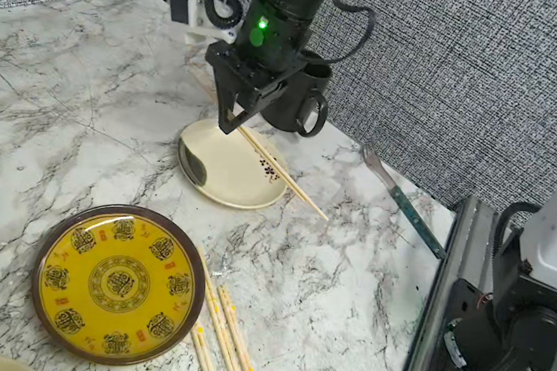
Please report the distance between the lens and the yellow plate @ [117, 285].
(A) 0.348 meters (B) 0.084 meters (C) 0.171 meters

(A) 0.348 meters

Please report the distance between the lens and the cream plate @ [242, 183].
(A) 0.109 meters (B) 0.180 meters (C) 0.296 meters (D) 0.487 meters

(D) 0.487 meters

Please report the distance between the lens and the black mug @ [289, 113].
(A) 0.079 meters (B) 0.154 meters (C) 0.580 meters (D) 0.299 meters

(C) 0.580 meters

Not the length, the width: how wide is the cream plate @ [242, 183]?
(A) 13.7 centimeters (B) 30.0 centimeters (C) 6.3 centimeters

(A) 13.7 centimeters

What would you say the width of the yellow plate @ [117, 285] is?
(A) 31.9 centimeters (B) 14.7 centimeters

(B) 14.7 centimeters

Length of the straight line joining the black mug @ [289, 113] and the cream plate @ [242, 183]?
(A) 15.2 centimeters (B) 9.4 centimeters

(A) 15.2 centimeters

